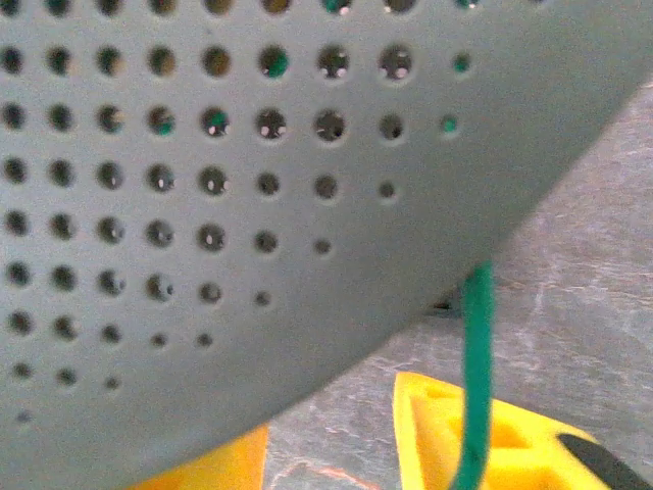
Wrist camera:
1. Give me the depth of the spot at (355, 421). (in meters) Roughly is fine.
0.32 metres.
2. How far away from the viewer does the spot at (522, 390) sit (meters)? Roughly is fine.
0.27 metres.
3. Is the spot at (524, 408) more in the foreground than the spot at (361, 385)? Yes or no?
Yes.
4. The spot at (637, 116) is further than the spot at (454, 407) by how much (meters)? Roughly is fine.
0.25 metres.
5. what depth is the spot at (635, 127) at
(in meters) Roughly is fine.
0.32 metres.
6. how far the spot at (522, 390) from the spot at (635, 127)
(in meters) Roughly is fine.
0.23 metres.
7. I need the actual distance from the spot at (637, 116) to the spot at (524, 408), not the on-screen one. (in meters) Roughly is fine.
0.25 metres.
